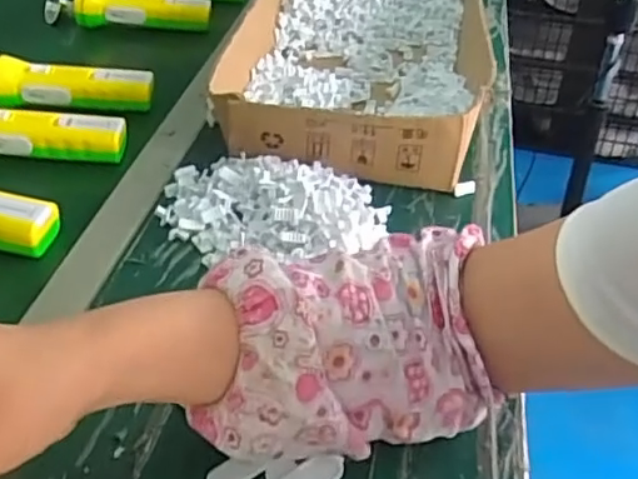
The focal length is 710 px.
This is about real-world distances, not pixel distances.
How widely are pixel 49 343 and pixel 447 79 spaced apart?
0.551 metres

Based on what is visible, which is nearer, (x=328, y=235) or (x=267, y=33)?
(x=328, y=235)

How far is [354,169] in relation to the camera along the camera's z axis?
626 mm

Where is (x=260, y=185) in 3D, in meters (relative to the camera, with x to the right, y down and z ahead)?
(-0.048, -0.046, 0.580)

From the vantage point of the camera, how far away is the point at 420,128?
0.586 meters

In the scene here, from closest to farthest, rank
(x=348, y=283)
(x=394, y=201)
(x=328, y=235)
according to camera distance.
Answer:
(x=348, y=283) → (x=328, y=235) → (x=394, y=201)

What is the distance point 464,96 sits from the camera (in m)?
0.663

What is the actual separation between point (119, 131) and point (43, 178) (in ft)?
0.305

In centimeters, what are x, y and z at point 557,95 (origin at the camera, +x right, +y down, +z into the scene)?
(62.7, -38.7, 188.6)

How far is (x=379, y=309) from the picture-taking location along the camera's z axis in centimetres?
39.1

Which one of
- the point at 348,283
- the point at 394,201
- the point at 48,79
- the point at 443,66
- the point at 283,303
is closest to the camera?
the point at 283,303

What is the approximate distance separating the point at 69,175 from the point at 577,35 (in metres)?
1.497

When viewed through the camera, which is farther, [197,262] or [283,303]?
[197,262]

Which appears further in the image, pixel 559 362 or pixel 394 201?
pixel 394 201

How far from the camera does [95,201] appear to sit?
653 mm

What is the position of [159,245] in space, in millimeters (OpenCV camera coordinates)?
(-126, 3, 557)

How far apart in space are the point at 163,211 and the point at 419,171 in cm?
22.1

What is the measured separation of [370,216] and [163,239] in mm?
169

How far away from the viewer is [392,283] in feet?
1.319

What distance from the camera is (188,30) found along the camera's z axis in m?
0.873

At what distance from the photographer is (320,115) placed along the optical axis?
58.4 centimetres

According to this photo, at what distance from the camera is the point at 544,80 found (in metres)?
1.865

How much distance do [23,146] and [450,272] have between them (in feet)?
1.381
